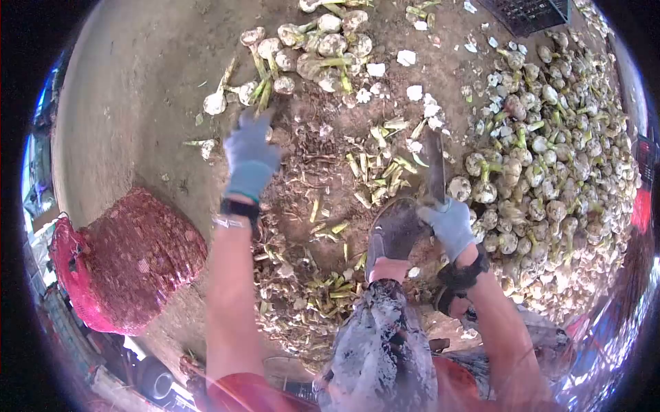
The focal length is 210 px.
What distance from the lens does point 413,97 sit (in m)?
0.39

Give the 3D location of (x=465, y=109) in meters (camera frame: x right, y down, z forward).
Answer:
(0.281, -0.240, 0.398)

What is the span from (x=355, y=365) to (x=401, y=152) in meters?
0.41

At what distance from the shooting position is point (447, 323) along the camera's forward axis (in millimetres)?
651

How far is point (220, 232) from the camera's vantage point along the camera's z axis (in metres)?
0.26

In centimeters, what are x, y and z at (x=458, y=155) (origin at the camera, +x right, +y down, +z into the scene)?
(26.9, -13.4, 44.1)

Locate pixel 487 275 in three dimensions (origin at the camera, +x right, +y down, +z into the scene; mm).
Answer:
(215, 98, 260)

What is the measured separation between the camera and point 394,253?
47.5 cm

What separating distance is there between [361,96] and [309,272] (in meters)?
0.44

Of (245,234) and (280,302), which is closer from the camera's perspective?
(245,234)

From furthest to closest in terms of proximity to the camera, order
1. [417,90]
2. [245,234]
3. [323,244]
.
[323,244] > [417,90] > [245,234]

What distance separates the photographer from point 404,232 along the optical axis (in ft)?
1.53

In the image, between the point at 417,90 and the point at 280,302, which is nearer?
the point at 417,90

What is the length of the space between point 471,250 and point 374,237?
22.8 centimetres

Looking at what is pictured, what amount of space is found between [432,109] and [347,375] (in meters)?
0.48

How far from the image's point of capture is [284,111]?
407mm

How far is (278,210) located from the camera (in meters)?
0.49

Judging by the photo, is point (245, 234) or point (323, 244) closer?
point (245, 234)

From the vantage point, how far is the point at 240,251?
277 millimetres

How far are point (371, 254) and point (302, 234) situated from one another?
17.5 cm

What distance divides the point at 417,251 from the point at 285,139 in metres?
0.43

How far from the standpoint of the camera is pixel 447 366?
1.013ft

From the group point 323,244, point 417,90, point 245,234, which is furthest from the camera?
point 323,244
